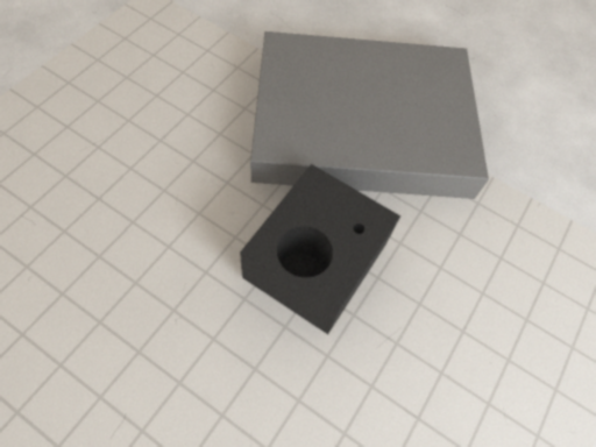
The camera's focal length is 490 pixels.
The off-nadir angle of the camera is 28°.
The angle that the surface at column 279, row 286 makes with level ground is 90°.
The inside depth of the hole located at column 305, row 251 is 4.2 centimetres.
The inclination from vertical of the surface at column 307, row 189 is 90°.
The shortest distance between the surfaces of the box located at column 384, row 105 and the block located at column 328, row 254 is 0.8 centimetres.
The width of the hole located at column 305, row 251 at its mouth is 3.5 centimetres.
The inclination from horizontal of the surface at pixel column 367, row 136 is 0°.
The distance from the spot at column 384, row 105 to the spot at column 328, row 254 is 13.7 centimetres.
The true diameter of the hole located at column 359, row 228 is 0.8 centimetres.
